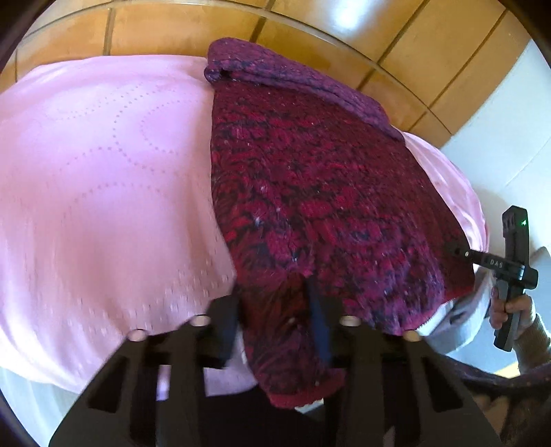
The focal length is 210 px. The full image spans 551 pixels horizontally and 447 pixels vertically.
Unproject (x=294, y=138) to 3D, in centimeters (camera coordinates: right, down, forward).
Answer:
(1.6, -8.5, 18.4)

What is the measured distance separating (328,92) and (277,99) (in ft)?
0.489

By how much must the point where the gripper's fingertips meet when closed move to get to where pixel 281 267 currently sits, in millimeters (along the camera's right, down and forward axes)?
(2, -16, -23)

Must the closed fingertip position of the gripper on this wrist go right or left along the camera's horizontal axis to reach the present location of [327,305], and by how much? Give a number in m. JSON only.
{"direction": "right", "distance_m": 0.021}

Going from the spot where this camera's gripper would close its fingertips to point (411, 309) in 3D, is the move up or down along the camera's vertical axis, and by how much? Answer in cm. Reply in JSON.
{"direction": "down", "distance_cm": 2.2}

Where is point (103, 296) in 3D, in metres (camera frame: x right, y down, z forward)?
(-0.101, 0.039, 0.088)

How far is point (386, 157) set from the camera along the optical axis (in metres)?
0.269

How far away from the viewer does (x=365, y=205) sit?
16.2 centimetres

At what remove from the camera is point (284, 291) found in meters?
0.100

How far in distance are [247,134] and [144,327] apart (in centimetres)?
15.5

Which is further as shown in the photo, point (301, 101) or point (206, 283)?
point (301, 101)

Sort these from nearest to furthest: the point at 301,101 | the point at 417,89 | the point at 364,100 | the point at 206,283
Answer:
the point at 206,283 < the point at 301,101 < the point at 364,100 < the point at 417,89

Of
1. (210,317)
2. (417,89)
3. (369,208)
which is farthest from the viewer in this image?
(417,89)

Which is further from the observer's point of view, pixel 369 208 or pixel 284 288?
pixel 369 208

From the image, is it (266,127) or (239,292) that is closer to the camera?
(239,292)

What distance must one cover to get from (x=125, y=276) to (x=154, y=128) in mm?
149

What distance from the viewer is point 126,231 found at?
11.3 centimetres

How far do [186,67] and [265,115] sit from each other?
0.872ft

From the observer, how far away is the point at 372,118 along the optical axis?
0.359 metres

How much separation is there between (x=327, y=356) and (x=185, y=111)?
0.833 feet

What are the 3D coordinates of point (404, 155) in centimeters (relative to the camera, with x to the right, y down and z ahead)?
(23.6, -14.0, 33.2)

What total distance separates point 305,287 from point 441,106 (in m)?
1.098

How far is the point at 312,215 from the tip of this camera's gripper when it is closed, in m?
0.050

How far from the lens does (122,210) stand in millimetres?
119

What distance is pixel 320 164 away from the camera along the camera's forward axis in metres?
0.174

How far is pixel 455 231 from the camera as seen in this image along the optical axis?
23.9 cm

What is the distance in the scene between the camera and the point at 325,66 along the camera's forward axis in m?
0.508
